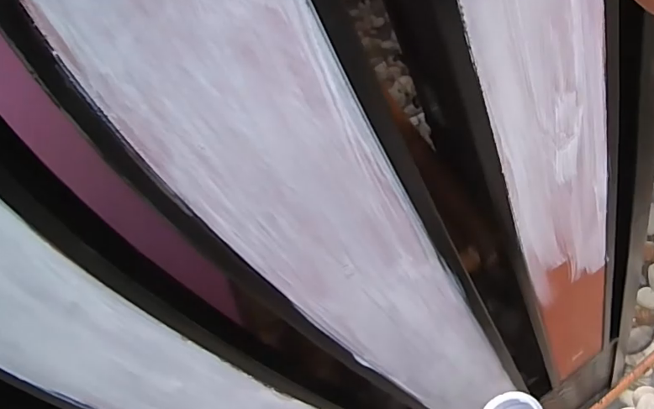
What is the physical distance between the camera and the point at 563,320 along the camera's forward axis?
0.59 metres

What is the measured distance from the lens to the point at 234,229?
278 millimetres

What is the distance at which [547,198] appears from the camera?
38.8 centimetres

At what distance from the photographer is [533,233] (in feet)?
1.36

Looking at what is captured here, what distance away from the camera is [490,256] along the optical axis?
1.336 ft

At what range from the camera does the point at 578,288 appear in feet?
1.78

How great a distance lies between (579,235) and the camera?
45.4 cm

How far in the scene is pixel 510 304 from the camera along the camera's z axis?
1.614 feet
